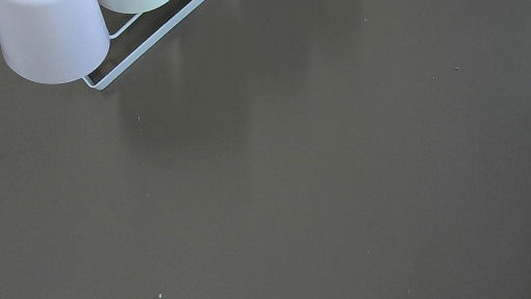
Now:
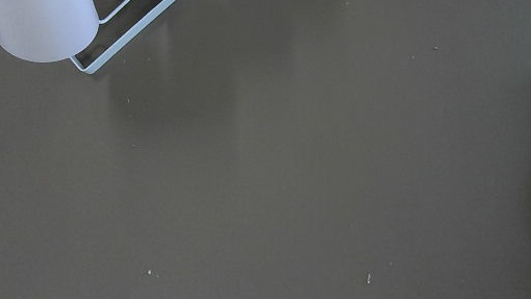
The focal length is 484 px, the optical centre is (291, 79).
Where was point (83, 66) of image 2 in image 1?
[93, 82]
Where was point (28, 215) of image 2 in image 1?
[36, 234]
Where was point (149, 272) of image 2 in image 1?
[159, 296]
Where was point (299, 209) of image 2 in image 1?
[314, 234]
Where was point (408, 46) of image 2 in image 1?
[428, 66]
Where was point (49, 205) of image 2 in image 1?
[58, 225]
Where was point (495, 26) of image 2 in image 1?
[519, 46]
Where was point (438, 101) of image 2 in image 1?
[459, 124]
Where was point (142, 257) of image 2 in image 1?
[152, 281]
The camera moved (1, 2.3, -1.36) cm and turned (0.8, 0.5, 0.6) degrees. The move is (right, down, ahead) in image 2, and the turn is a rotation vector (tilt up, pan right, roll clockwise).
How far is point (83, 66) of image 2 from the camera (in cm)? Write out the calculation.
Match in image 1: (93, 82)
Lens distortion: small
Corrected for the turn = (93, 82) rotated by (-0.8, -0.5, -0.6) degrees = (88, 91)
Shift in y = 91 − 66 = 25 px
Pixels from centre = 91 − 79 = 12 px
Depth = (focal length × move down − pixels from centre × move ahead) ÷ shift = (484 × 2.3 − 12 × (-1.36)) ÷ 25 = (1113.2 − (-16.32)) ÷ 25 = 1129.52 ÷ 25 = 45.2 cm
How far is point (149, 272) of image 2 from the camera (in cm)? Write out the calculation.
Match in image 1: (159, 296)
Lens distortion: small
Corrected for the turn = (159, 296) rotated by (-0.8, -0.5, -0.6) degrees = (156, 306)
Shift in y = 306 − 272 = 34 px
Pixels from centre = 306 − 79 = 227 px
Depth = (focal length × move down − pixels from centre × move ahead) ÷ shift = (484 × 2.3 − 227 × (-1.36)) ÷ 34 = (1113.2 − (-308.72)) ÷ 34 = 1421.92 ÷ 34 = 41.8 cm
